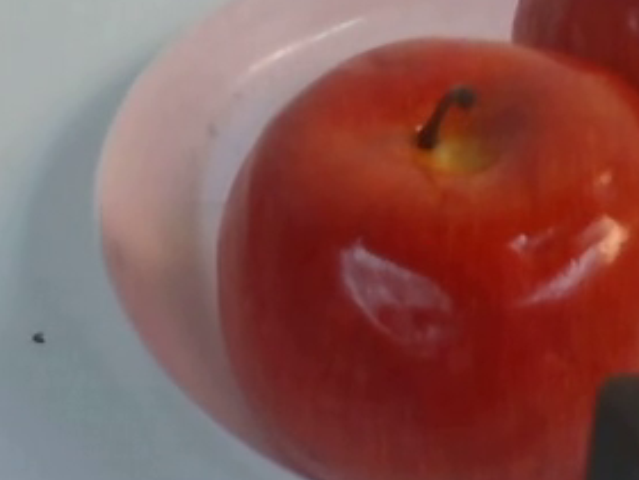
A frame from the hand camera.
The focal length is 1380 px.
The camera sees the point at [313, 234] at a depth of 8.3in.
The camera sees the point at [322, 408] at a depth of 8.4in.
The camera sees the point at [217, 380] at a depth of 10.7in.
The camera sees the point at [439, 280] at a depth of 8.0in.
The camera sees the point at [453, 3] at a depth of 14.1in.
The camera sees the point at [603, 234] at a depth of 8.2in.
